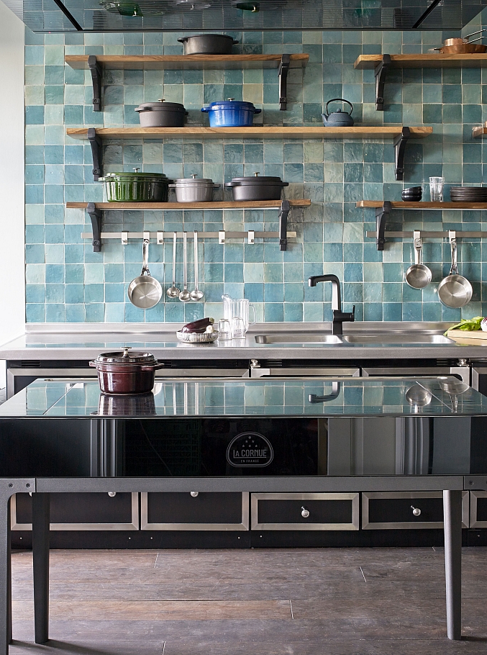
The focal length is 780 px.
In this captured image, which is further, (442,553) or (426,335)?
(426,335)

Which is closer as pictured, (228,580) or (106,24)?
(106,24)

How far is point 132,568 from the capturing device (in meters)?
3.22

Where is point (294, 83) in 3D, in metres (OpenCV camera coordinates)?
(0.27, -1.29, 4.10)

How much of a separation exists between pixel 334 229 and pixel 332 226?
2 cm

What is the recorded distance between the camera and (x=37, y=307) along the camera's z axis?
4146 millimetres

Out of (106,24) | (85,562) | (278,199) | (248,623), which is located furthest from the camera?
(278,199)

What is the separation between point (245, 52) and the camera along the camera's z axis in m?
4.08

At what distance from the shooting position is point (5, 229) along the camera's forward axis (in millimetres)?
4166

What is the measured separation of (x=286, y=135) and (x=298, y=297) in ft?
2.78

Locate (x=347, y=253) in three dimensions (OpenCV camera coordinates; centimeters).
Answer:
(56, -39, 415)

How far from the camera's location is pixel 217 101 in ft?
13.1

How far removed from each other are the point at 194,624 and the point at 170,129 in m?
2.33

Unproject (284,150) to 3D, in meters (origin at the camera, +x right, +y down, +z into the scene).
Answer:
(0.22, -0.94, 4.11)

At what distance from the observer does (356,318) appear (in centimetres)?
417

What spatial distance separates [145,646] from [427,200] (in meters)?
2.72

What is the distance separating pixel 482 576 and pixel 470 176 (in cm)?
208

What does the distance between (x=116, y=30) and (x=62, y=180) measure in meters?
1.88

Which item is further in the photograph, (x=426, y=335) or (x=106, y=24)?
(x=426, y=335)

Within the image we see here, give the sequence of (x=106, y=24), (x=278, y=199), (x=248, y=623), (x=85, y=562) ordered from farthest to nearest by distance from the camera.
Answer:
1. (x=278, y=199)
2. (x=85, y=562)
3. (x=248, y=623)
4. (x=106, y=24)

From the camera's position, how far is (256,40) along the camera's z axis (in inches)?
160

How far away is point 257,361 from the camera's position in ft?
11.3

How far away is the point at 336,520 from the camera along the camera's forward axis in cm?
343
